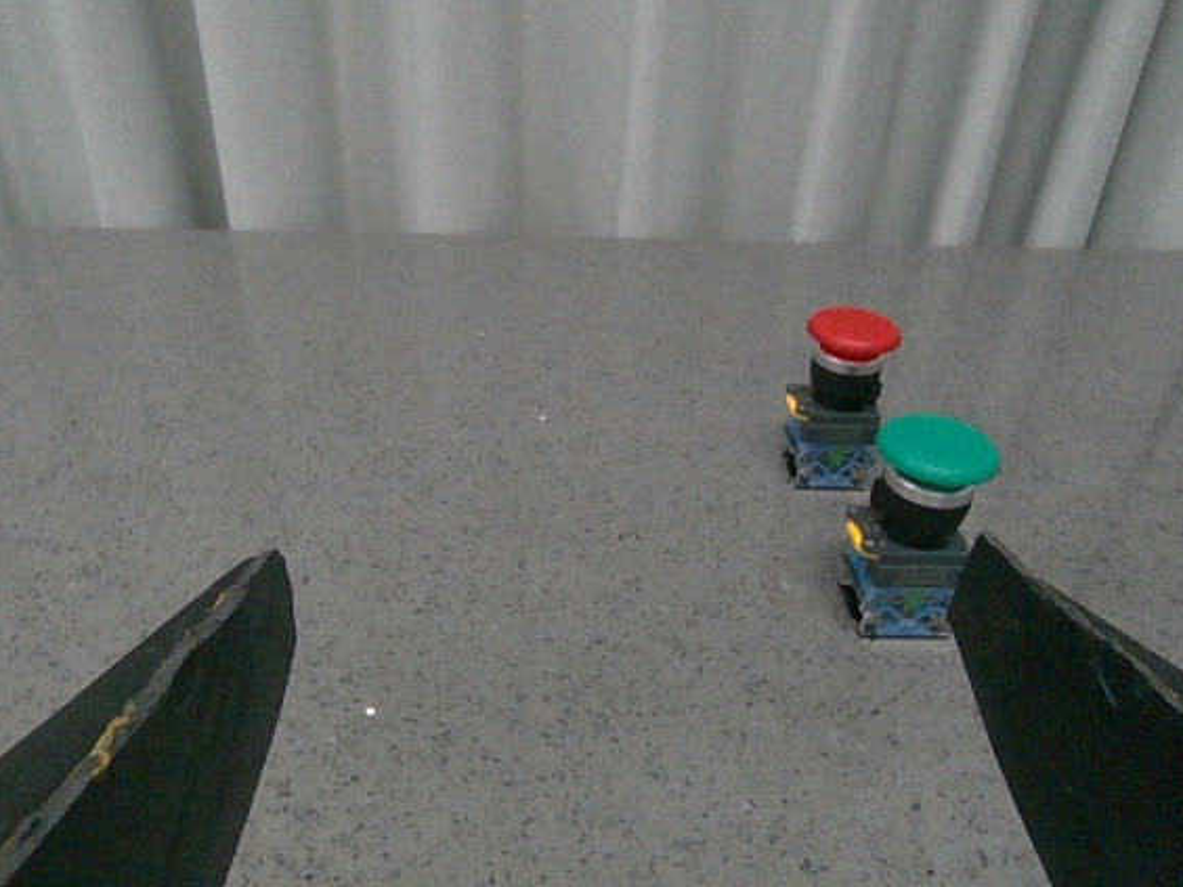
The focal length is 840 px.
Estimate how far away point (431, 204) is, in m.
0.664
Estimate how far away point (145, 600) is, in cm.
31.1
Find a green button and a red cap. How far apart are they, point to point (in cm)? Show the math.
Green button: pixel (938, 451), depth ≈ 26.6 cm
Red cap: pixel (850, 332), depth ≈ 34.6 cm
Difference across the image ≈ 4.4 cm
Depth difference = 34.6 - 26.6 = 8.0 cm
Straight-line distance = sqrt(difference across the image^2 + depth difference^2) = sqrt(4.4^2 + 8.0^2) = 9.1 cm
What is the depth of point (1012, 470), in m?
0.390
